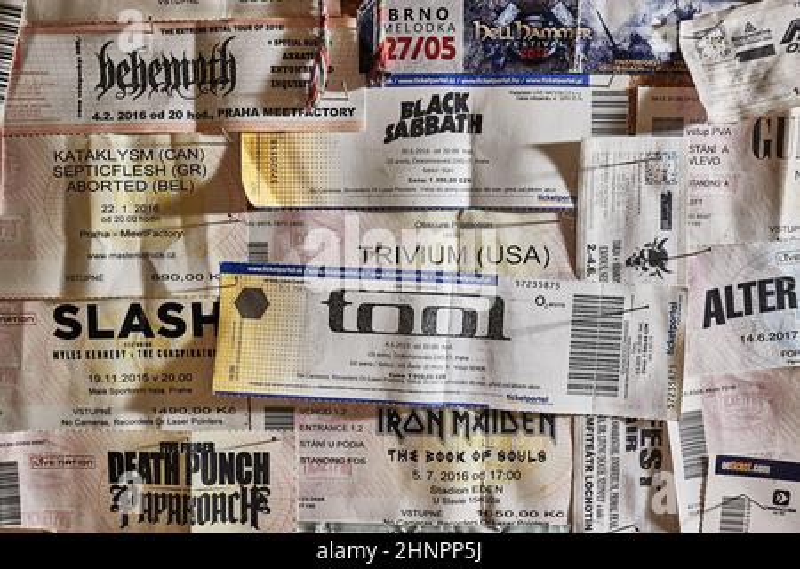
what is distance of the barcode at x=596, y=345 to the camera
52.8 cm

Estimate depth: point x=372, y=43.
51.9 cm

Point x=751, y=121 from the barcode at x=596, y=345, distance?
11.4 cm

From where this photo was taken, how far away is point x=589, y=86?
52.2 cm

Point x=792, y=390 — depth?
53.4 cm

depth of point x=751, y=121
52.2 cm

